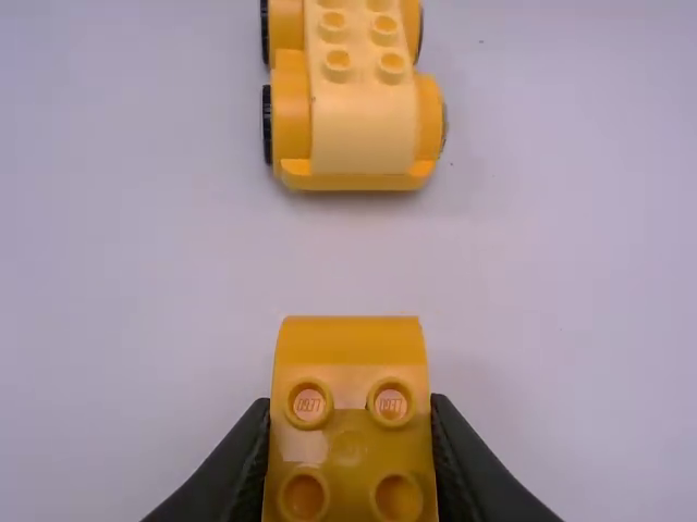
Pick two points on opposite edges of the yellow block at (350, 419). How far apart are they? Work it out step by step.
Real size ≈ 3.0 cm
Edges: (271, 419), (429, 419)
Size in the image = 429 - 271 = 158 px
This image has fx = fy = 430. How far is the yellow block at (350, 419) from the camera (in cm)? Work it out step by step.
Depth = focal length × real size / size in the image = 430 × 3.0 / 158 = 8.2 cm
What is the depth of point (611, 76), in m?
0.201
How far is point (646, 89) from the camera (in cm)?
20.1
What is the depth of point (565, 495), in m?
0.127
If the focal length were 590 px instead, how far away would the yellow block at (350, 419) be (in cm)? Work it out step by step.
Depth = focal length × real size / size in the image = 590 × 3.0 / 158 = 11.2 cm
